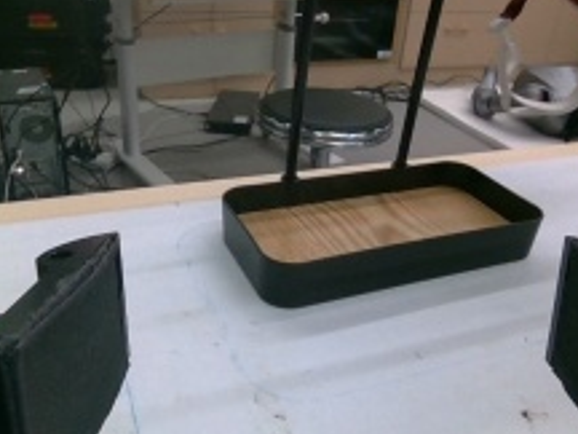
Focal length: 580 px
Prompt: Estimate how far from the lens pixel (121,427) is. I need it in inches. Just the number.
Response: 9.8

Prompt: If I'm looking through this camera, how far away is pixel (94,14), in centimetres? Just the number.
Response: 259.7

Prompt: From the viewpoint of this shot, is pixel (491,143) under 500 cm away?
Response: Yep.

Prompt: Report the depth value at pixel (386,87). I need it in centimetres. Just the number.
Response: 301.0

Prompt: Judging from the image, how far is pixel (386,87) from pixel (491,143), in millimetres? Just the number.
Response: 789

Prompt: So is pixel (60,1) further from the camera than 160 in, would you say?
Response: Nope.

